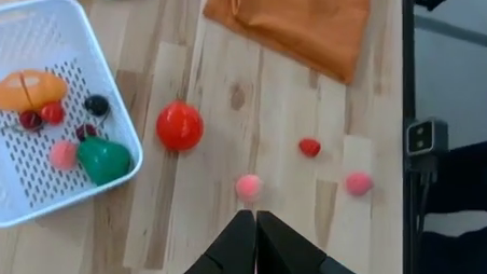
Which image direction, right or left, takes a centred tool toward the small pink ball at <359, 180>?
Right
Explaining to a person looking back at the camera: is the small pink ball at <359, 180> on their left or right relative to the red ball at <179, 121>?
Left
If this photo were flipped upside down, would the red ball at <179, 121> appear below the small pink ball at <359, 180>?
Yes
